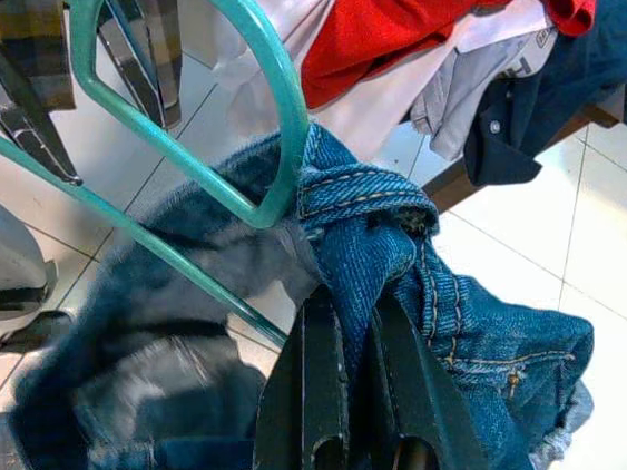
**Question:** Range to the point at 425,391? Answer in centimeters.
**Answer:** 7.3 cm

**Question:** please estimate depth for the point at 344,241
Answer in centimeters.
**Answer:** 9.1 cm

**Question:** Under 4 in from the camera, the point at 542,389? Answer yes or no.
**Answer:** no

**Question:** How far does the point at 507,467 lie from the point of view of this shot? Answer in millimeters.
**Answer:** 106 mm

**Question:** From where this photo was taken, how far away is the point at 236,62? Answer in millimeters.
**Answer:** 474 mm

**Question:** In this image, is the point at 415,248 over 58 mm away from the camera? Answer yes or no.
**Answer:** yes

